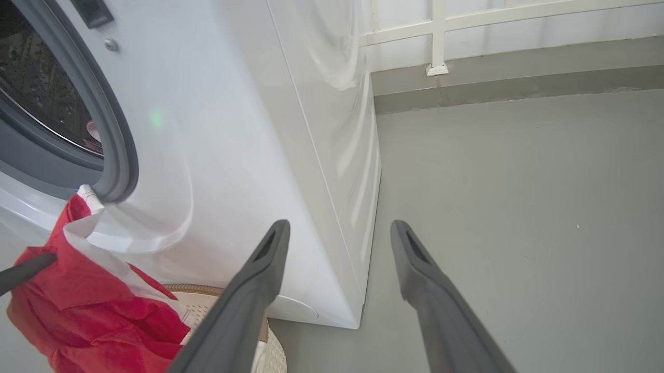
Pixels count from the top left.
1. Need depth of pixel (363, 143) from the camera. Give it in millimeters.
About 443 mm.
2. Of pixel (510, 192) and pixel (191, 66), which lies nearer to the camera?
Pixel (191, 66).
3. please estimate depth for pixel (360, 305)
Give it in millimeters.
About 399 mm.
4. I want to know how far pixel (201, 206) is from the camera. Give it in millimeters.
About 237 mm.
5. So which is further, pixel (432, 84) or pixel (340, 334)?
Pixel (432, 84).
6. How far is pixel (360, 305) away from pixel (363, 143)? Give it in millimeters.
About 269 mm.
